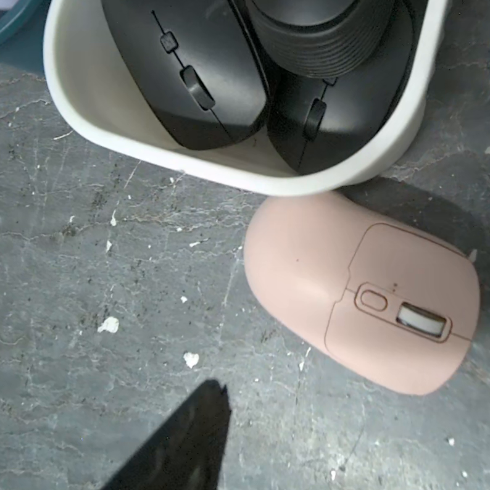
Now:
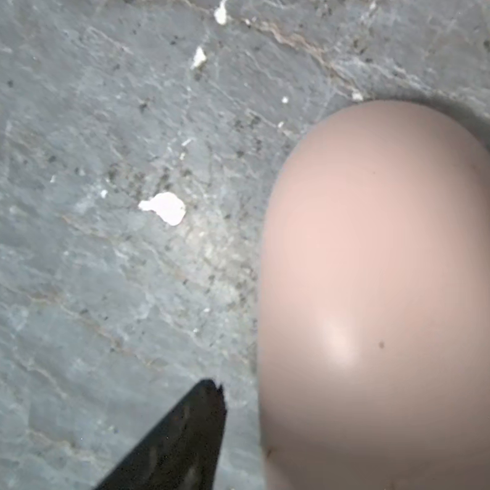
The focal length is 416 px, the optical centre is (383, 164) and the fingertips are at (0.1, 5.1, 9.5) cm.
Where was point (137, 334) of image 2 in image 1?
[111, 400]
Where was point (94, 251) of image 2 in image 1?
[82, 365]
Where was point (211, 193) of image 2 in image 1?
[128, 307]
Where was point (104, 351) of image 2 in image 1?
[97, 417]
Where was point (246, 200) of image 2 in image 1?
[144, 302]
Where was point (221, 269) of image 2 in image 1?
[141, 344]
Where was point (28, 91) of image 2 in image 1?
[38, 299]
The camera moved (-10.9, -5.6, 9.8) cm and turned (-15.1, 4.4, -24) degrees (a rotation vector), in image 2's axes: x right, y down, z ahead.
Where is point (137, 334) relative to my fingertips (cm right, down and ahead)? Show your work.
Match in image 1: (111, 400)
Lens distortion: small
With the camera's turn undone = (111, 400) rotated by (15.1, -4.4, 24) degrees = (35, 154)
Disparity in y = 154 − 334 = -180 px
Pixels from centre = 154 − 164 = -10 px
Depth = (focal length × move down − pixels from centre × move ahead) ÷ disparity = (416 × (-5.6) − (-10) × 9.8) ÷ (-180) = (-2329.6 − (-98)) ÷ (-180) = -2231.6 ÷ (-180) = 12.4 cm
Right of the camera ≈ -7.3 cm
Down from the camera ≈ 4.7 cm
From the fingertips = (right, down, depth) − fingertips = (-7.3, 4.7, 12.4) − (0.1, 5.1, 9.5) = (-7.4, -0.4, 2.9) cm
Between the fingers? no
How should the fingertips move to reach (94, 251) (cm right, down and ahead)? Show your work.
Match in image 1: (82, 365)
Lens distortion: small, but non-square pixels can throw off triangulation
Depth by eye ≈ 11.6 cm
Right of the camera = (x − centre x) × depth ÷ focal length = (94 − 383) × 11.6 ÷ 416 = -8.1 cm
Down from the camera = (y − centre y) × depth ÷ focal length = (251 − 164) × 11.6 ÷ 416 = 2.4 cm
From the fingertips = (right, down, depth) − fingertips = (-8.1, 2.4, 11.6) − (0.1, 5.1, 9.5) = (-8.2, -2.7, 2.1) cm
Between the fingers? no
